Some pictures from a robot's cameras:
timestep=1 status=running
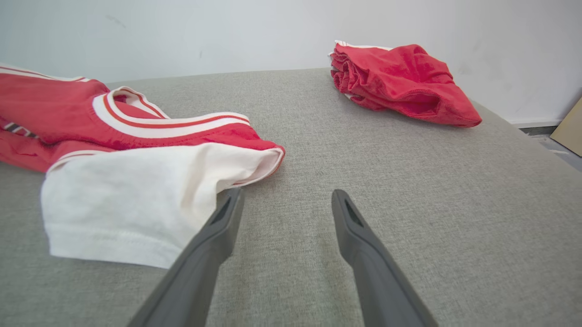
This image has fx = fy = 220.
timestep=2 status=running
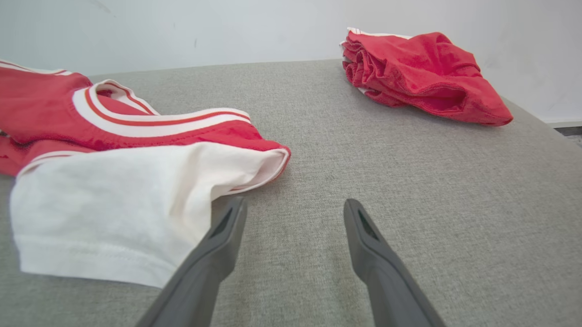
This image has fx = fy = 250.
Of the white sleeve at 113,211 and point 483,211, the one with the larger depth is point 483,211.
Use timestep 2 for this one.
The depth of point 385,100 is 9.5 inches.
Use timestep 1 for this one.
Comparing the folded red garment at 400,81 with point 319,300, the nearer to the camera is point 319,300.
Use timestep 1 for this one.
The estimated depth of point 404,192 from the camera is 6.8 inches.
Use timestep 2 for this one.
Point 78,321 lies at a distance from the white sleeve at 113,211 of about 2.2 inches.
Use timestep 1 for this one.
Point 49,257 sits 5.2 inches from the camera.
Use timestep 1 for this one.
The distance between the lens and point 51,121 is 6.6 inches.
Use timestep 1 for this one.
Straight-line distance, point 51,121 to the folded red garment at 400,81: 12.4 inches.
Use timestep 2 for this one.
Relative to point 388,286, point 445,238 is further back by 3.0 inches.
